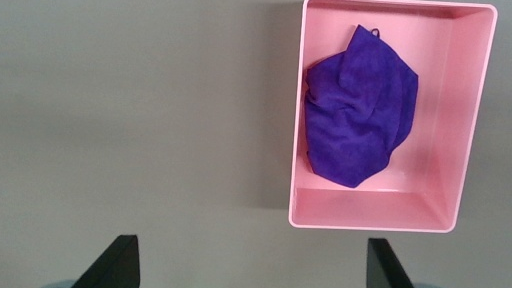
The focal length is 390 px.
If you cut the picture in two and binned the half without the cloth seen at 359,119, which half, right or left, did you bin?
Left.
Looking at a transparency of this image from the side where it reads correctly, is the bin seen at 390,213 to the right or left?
Right.
